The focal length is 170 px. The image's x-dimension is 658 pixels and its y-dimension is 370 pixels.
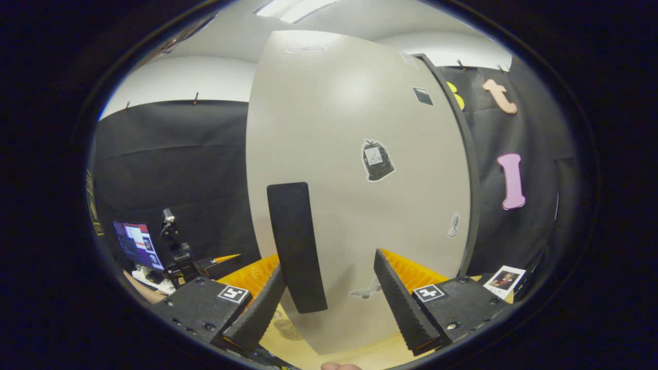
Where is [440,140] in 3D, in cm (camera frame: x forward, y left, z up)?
(19.8, -16.6, 8.3)

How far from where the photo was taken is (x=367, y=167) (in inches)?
6.39

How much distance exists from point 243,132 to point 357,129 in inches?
24.61

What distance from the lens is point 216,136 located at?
23.64 inches

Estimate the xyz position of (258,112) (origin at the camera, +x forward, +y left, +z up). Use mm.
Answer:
(136, 71, 86)

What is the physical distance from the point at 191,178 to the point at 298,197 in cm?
80.6

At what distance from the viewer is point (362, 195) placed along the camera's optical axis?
0.16m

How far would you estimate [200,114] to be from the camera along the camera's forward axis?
0.61 m

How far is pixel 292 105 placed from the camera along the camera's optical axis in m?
0.14

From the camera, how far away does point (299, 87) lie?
0.15 m

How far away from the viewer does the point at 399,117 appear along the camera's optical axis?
0.18 m

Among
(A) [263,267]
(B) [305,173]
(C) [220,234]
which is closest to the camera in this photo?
(A) [263,267]

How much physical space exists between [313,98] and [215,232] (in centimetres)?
68.0

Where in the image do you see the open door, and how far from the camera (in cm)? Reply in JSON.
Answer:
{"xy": [360, 154], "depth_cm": 16.1}

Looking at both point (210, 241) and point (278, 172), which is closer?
point (278, 172)

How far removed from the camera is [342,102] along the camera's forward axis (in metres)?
0.16

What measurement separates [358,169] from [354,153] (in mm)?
19

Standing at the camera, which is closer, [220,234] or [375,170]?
[375,170]
